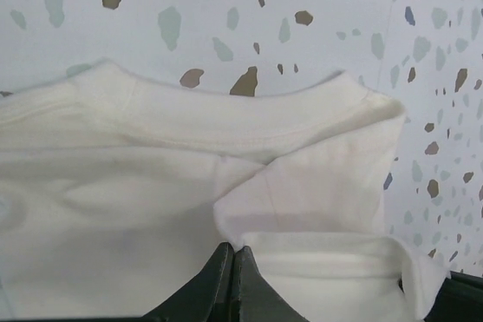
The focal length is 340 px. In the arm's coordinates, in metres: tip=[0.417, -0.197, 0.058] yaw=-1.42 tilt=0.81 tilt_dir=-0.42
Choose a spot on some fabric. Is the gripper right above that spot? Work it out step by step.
Fabric: pixel (107, 166)
Where the gripper would land: (197, 227)
Error right in the picture: about -0.044 m
Error up in the picture: about 0.036 m
Picture right, in the arm's axes = (cos(yaw), sin(yaw)) = (cos(-1.42), sin(-1.42)) = (0.150, -0.989)
Picture up, in the arm's axes = (-sin(yaw), cos(yaw)) = (0.989, 0.150)
Move = error right * picture right + error up * picture up = -0.044 * (0.150, -0.989) + 0.036 * (0.989, 0.150) = (0.029, 0.049) m
Goal = tip + move = (0.417, -0.197) + (0.029, 0.049) = (0.446, -0.148) m
Distance to move = sqrt(0.029^2 + 0.049^2) = 0.057 m
Lined up (within 0.02 m)? 0.057 >= 0.02, so no
